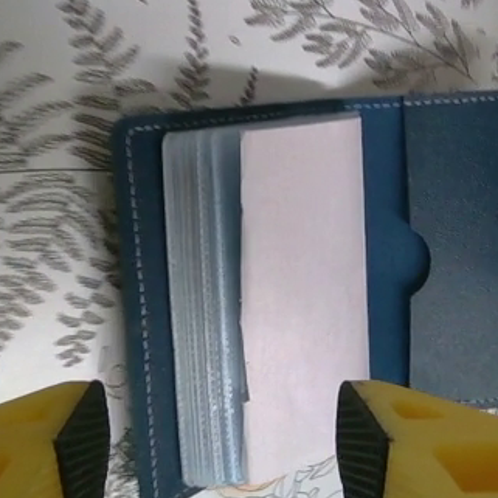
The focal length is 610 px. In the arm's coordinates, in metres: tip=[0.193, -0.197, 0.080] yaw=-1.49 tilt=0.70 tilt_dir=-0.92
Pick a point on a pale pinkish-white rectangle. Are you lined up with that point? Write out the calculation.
Pale pinkish-white rectangle: at (300, 281)
Spot straight below the gripper: (63, 307)
Offset right in the picture: about 0.054 m
Offset up in the picture: about 0.003 m
Picture right, in the arm's axes = (cos(yaw), sin(yaw)) = (cos(-1.49), sin(-1.49)) = (0.081, -0.997)
Picture up, in the arm's axes = (-sin(yaw), cos(yaw)) = (0.997, 0.081)
Move = offset right * picture right + offset up * picture up = 0.054 * (0.081, -0.997) + 0.003 * (0.997, 0.081) = (0.007, -0.054) m
Target = tip + move = (0.193, -0.197) + (0.007, -0.054) = (0.200, -0.251) m
Length of the move = sqrt(0.007^2 + (-0.054)^2) = 0.054 m
Lined up (within 0.02 m)? 0.054 >= 0.02, so no
